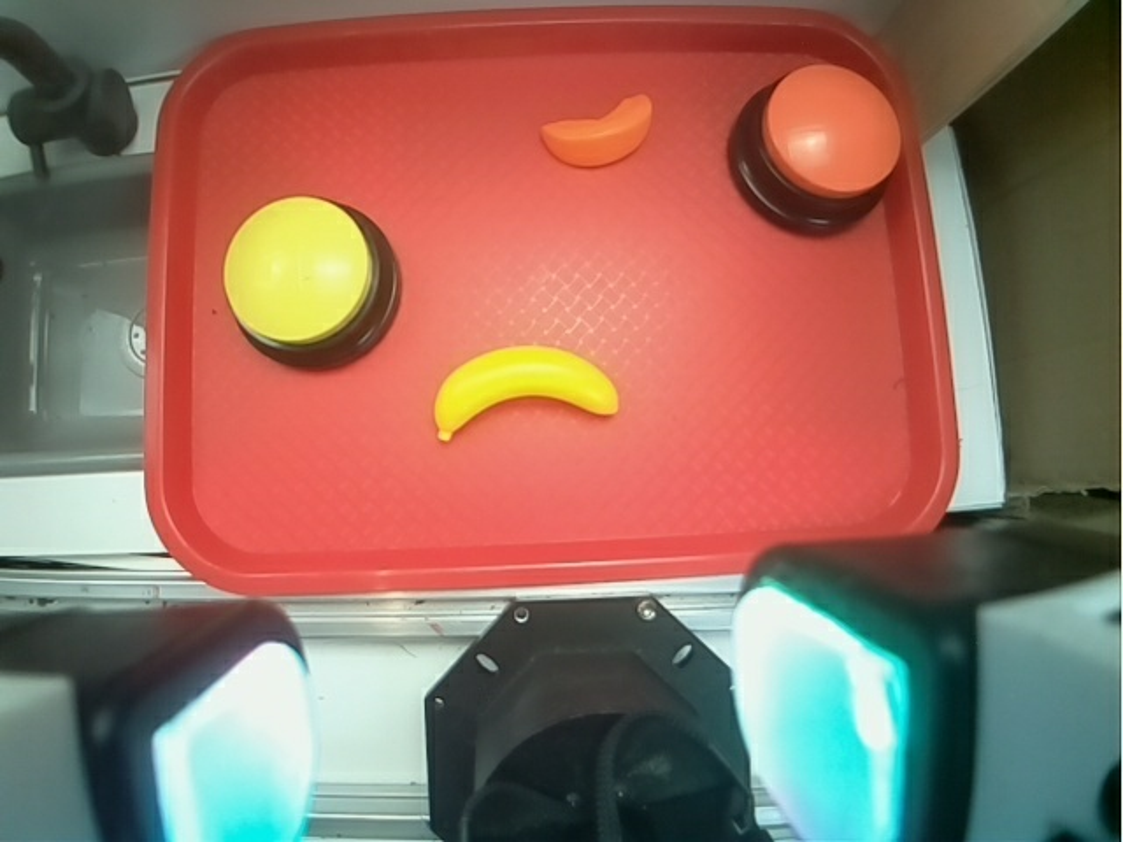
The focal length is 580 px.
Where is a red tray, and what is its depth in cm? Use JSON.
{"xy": [772, 476], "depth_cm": 29.8}
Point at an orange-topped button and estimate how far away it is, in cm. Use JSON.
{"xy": [830, 137], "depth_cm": 28.1}
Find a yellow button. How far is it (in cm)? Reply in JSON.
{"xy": [302, 271], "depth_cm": 27.5}
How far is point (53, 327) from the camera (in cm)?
31.2
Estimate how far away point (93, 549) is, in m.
0.301
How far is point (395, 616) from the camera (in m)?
0.291
